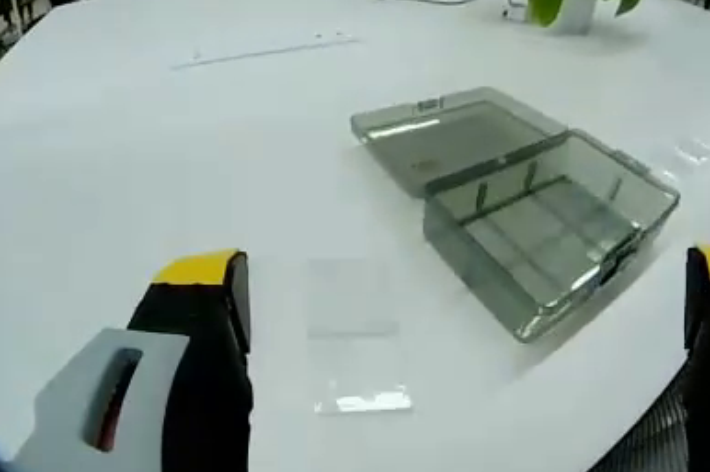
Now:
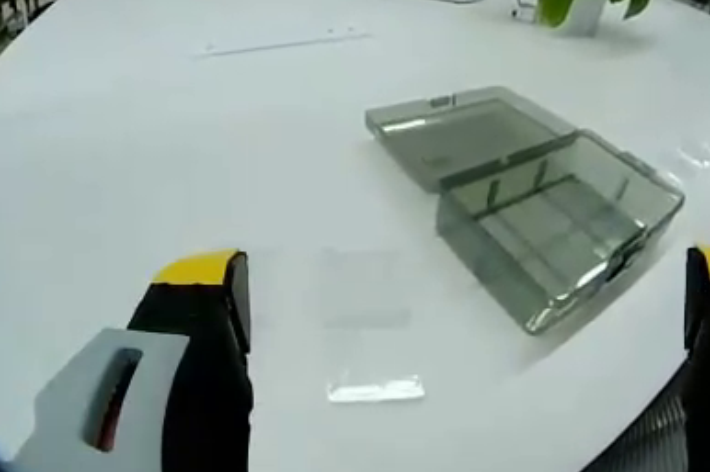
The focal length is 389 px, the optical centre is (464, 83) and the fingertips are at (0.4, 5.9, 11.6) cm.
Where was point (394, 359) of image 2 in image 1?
[383, 369]
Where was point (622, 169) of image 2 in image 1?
[615, 169]
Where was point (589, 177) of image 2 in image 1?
[581, 177]
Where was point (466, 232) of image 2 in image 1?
[452, 238]
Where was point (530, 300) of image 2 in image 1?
[519, 308]
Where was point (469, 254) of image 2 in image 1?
[458, 260]
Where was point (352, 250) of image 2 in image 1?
[339, 258]
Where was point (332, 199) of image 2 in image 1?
[318, 206]
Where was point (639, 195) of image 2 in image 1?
[633, 195]
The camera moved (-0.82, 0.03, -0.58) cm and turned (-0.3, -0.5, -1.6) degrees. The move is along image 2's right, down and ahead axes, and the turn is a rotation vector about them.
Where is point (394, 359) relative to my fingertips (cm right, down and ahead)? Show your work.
Match in image 1: (383, 369)
Lens distortion: too large to triangulate
Estimated depth ≈ 16.9 cm
Right of the camera ≈ -3.8 cm
Down from the camera ≈ 15.0 cm
Offset = (right, down, depth) - fingertips = (-3.8, 15.0, 16.9) - (0.4, 5.9, 11.6) = (-4.2, 9.1, 5.3) cm
Between the fingers? no
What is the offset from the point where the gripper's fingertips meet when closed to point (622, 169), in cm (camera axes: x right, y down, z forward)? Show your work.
Match in image 1: (615, 169)
Lens distortion: small
With the camera's turn undone = (615, 169) rotated by (0.3, 0.5, 1.6) degrees = (616, 171)
Parallax in x = 616 - 622 = -6 px, too small to triangulate
Estimated depth ≈ 30.4 cm
Right of the camera ≈ 13.4 cm
Down from the camera ≈ 7.3 cm
Offset = (right, down, depth) - fingertips = (13.4, 7.3, 30.4) - (0.4, 5.9, 11.6) = (13.0, 1.4, 18.8) cm
Between the fingers? no
